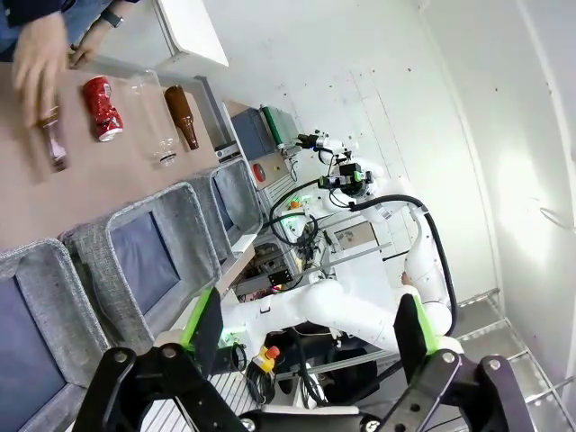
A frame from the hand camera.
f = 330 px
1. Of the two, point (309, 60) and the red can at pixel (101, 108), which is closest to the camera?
The red can at pixel (101, 108).
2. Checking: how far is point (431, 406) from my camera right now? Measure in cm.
7.1 centimetres.
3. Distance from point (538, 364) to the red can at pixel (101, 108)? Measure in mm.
3515 millimetres.
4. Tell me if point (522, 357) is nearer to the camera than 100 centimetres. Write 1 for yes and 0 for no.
0
